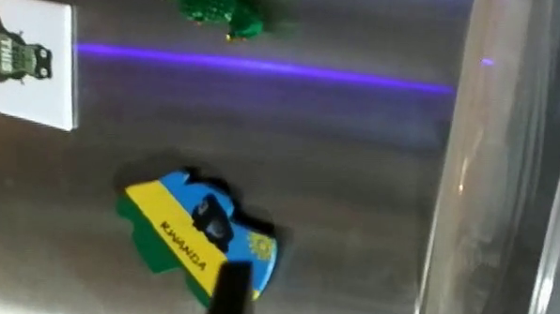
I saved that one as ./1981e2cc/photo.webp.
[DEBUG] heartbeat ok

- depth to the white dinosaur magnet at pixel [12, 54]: 306mm.
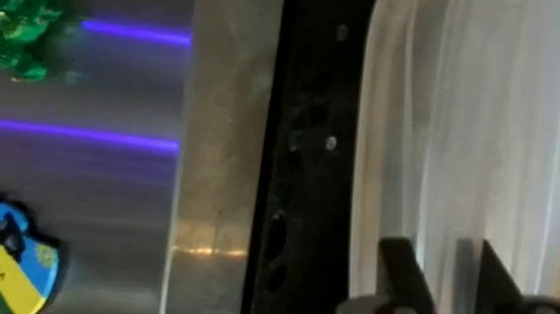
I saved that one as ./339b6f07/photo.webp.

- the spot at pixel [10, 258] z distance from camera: 319mm.
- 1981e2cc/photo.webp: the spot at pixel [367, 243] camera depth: 247mm.
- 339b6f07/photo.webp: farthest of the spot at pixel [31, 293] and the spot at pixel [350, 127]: The spot at pixel [350, 127].
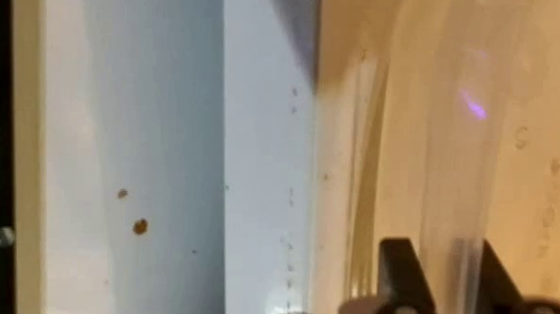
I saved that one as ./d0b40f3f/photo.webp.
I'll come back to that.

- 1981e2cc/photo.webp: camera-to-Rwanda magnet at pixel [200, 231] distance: 271mm.
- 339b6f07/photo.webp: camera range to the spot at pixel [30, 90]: 314mm.
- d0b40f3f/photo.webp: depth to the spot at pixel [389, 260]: 153mm.
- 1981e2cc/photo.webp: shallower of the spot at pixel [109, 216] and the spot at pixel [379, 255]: The spot at pixel [379, 255].
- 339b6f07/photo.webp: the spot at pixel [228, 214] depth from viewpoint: 322mm.
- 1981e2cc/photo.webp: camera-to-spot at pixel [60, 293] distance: 331mm.
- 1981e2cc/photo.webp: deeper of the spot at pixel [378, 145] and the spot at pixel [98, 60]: The spot at pixel [98, 60].
